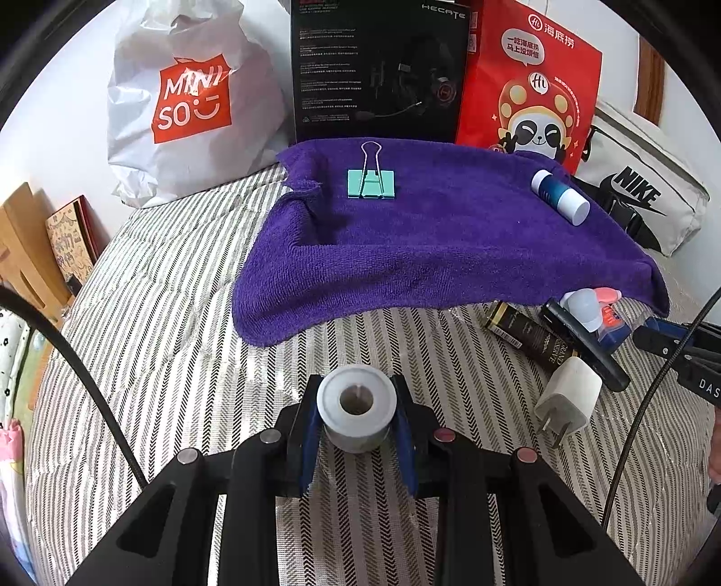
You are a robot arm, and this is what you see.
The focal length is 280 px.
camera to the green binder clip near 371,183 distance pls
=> 8.8 in
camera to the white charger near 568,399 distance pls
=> 3.7 in
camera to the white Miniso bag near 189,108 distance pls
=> 6.7 in
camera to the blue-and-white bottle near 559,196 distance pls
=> 9.0 in
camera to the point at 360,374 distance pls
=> 4.0 in
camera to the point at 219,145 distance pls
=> 8.7 in
